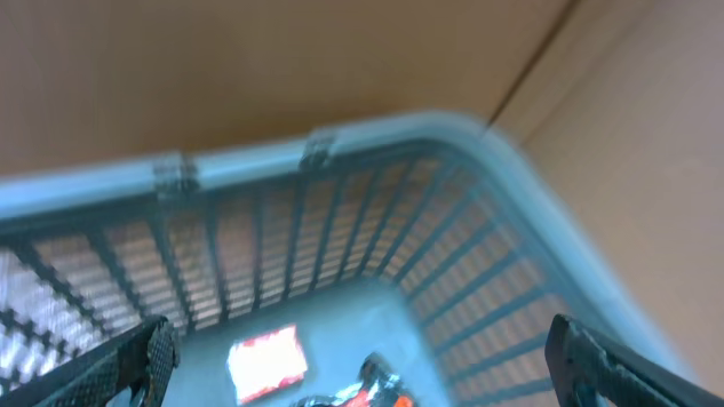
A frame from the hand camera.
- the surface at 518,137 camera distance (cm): 66.9
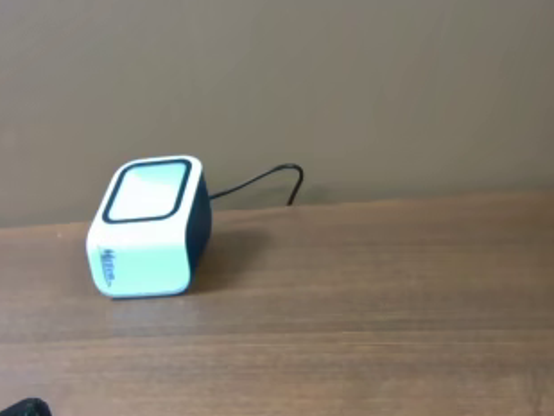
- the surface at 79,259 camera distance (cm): 61.6
